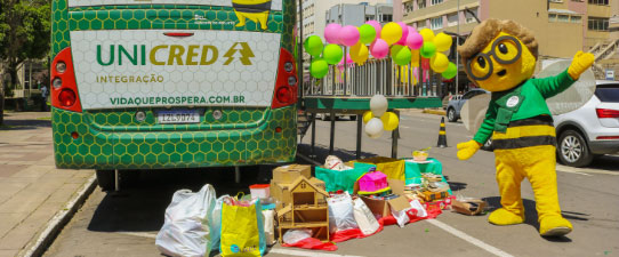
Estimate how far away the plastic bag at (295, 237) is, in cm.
564.6
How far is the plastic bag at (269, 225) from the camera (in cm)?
566.0
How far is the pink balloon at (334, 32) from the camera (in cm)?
823.4
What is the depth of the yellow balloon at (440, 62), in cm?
843.8
